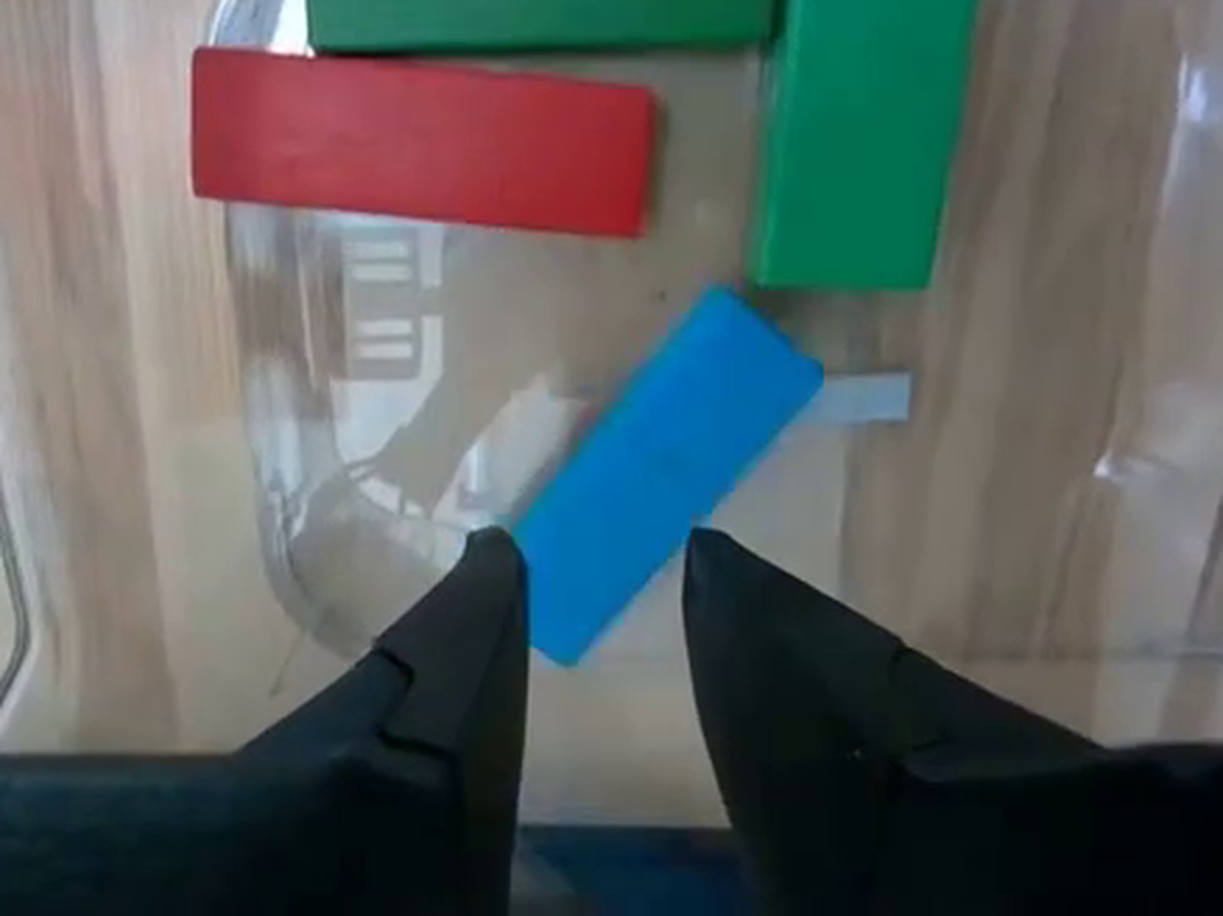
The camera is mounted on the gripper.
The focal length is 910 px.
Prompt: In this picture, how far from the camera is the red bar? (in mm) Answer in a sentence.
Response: Its depth is about 148 mm.

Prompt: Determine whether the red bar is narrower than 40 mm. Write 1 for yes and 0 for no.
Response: 1

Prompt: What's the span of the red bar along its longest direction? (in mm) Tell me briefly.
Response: About 75 mm, I think.

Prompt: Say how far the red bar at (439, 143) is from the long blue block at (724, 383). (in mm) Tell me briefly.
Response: About 64 mm, straight-line.

